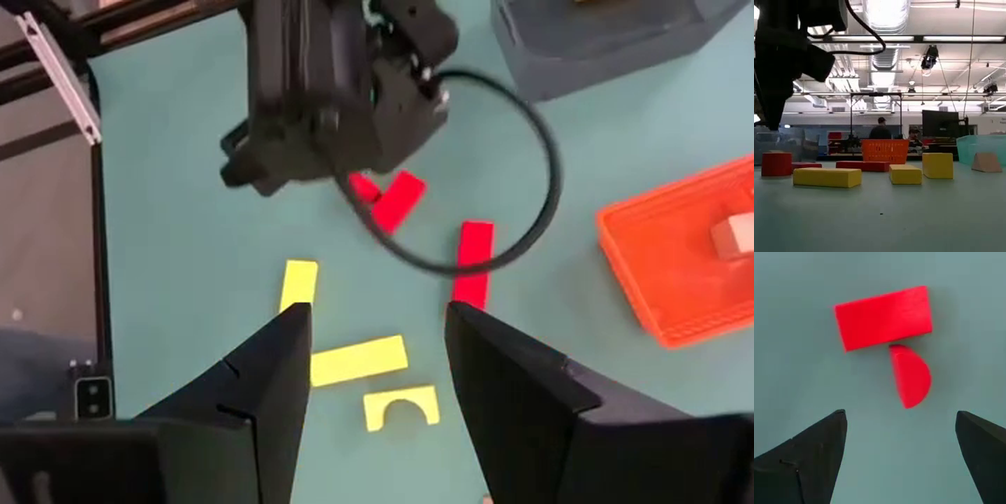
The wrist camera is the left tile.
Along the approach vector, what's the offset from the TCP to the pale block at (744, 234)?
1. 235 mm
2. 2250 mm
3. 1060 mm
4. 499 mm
1
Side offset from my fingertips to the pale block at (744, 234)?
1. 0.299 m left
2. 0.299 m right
2
